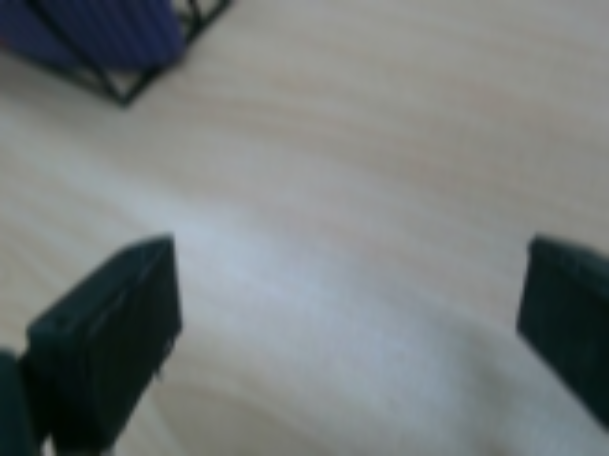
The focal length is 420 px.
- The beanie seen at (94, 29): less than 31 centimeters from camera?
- Yes
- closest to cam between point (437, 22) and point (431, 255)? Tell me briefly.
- Between point (437, 22) and point (431, 255), the one that comes first in depth is point (431, 255).
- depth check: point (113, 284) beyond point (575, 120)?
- No
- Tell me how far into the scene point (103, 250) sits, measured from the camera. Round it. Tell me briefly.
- In this image, the depth of point (103, 250) is roughly 16 centimeters.
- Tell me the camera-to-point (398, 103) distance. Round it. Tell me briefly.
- The distance between the lens and point (398, 103) is 17 centimeters.
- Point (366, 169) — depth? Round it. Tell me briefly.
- In this image, the depth of point (366, 169) is roughly 16 centimeters.
